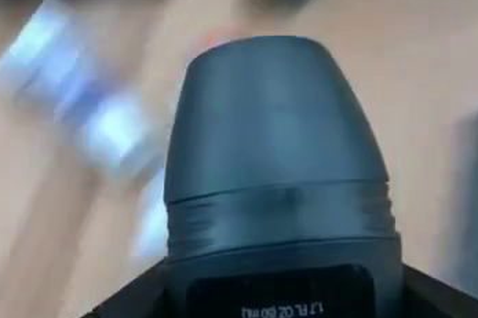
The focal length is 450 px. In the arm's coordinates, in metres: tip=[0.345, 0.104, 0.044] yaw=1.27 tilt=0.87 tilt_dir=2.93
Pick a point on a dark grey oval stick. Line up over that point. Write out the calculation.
Dark grey oval stick: at (281, 183)
Going straight down, the gripper lands at: (276, 275)
Gap right in the picture ~ 0.002 m
Gap up in the picture ~ 0.001 m
Picture right, in the arm's axes = (cos(yaw), sin(yaw)) = (cos(1.27), sin(1.27)) = (0.296, 0.955)
Picture up, in the arm's axes = (-sin(yaw), cos(yaw)) = (-0.955, 0.296)
Move = gap right * picture right + gap up * picture up = 0.002 * (0.296, 0.955) + 0.001 * (-0.955, 0.296) = (0.000, 0.002) m
New position = tip + move = (0.345, 0.104) + (0.000, 0.002) = (0.345, 0.106) m
Length of the move = sqrt(0.000**2 + 0.002**2) = 0.002 m
Lined up to begin with (within 0.02 m)? 0.002 < 0.02, so yes
